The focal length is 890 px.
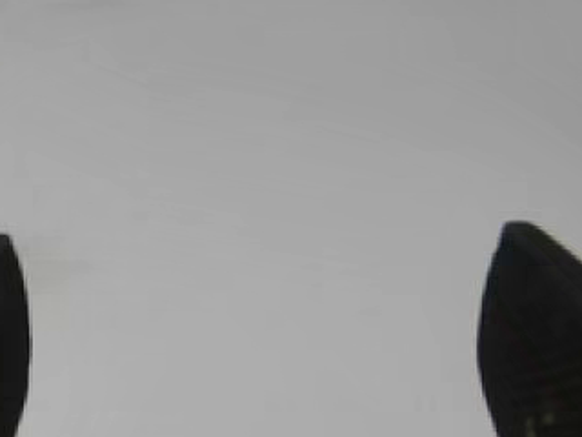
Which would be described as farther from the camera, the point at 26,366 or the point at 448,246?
the point at 448,246

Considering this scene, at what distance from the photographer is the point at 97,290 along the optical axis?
347mm

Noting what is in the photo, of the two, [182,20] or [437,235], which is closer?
[437,235]

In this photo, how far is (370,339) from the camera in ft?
1.13

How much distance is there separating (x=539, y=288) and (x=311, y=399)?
236 mm

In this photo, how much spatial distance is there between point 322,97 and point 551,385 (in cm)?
31.1

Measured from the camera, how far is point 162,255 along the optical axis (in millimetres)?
357

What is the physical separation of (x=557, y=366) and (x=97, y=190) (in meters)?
0.29

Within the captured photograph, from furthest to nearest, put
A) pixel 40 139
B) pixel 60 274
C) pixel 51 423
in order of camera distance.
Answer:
1. pixel 40 139
2. pixel 60 274
3. pixel 51 423

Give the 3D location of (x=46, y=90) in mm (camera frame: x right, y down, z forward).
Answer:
(-110, -57, 396)

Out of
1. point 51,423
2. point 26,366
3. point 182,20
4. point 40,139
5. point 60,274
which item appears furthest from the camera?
point 182,20

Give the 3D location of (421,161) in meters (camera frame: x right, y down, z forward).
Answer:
(0.057, -0.025, 0.389)

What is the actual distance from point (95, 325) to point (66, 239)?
39 mm

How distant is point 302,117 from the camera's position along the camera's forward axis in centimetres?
39.8

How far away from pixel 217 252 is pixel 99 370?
0.06 m

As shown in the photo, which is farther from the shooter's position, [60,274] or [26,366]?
[60,274]

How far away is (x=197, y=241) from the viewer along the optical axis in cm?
36.1

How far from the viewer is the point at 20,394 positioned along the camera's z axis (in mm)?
119

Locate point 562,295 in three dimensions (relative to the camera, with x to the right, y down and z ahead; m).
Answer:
(0.030, 0.008, 0.100)

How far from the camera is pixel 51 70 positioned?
0.40 meters

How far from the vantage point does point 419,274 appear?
36.0 cm

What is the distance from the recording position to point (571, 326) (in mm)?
96

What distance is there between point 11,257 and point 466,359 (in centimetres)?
25.5
